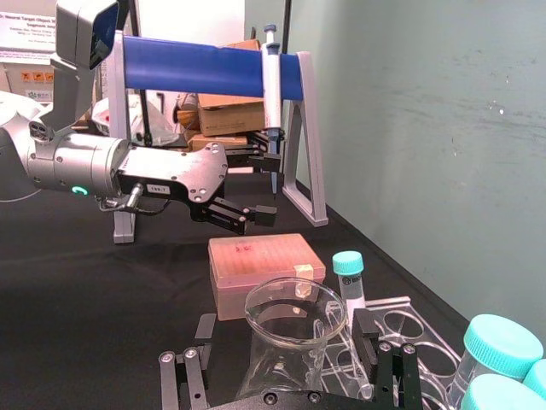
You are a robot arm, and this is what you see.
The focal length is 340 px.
The pipette stand located at (213,73) and the surface at (145,114): which is further from the camera?
The surface at (145,114)
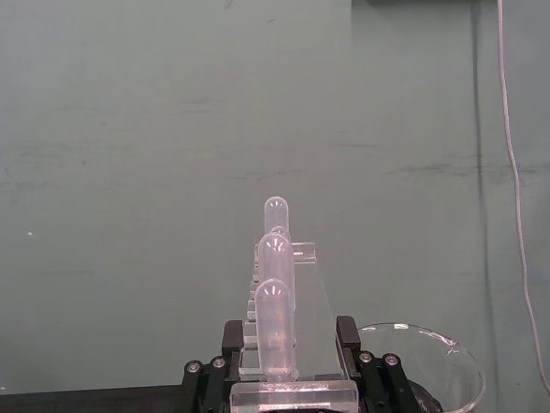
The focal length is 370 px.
The surface at (148,379) and the surface at (369,84): which is further from the camera?
The surface at (148,379)
